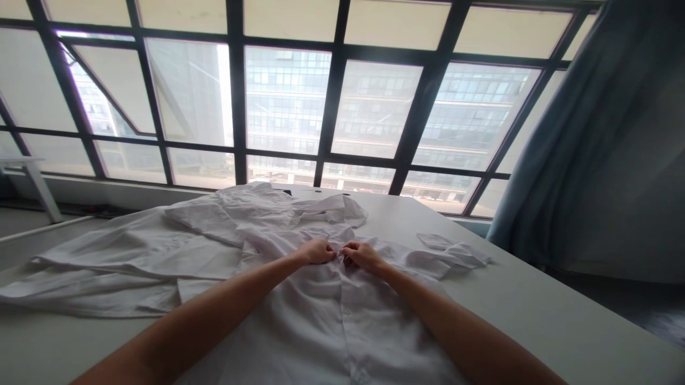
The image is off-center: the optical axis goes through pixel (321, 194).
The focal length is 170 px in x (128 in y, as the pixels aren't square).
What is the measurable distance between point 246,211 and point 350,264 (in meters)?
0.427

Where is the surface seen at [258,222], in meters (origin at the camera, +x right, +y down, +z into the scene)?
(-0.213, 0.125, 0.576)

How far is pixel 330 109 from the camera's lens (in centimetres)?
147.7

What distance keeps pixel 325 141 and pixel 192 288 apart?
1523mm

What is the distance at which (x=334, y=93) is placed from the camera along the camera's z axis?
144.0 cm

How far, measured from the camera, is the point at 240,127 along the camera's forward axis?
163.3 centimetres

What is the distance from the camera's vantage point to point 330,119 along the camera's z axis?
1.498 metres

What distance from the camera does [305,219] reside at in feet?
2.207

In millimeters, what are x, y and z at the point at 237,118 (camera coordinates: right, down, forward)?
(-793, -951, 1611)

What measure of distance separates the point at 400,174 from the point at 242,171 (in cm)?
166.3

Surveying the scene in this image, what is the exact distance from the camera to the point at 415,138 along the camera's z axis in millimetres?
1623

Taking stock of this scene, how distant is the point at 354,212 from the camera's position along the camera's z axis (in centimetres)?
73.9

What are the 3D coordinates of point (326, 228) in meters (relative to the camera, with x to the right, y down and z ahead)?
(0.015, 0.155, 0.590)

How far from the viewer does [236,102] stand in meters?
1.536

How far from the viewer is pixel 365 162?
1.626 meters
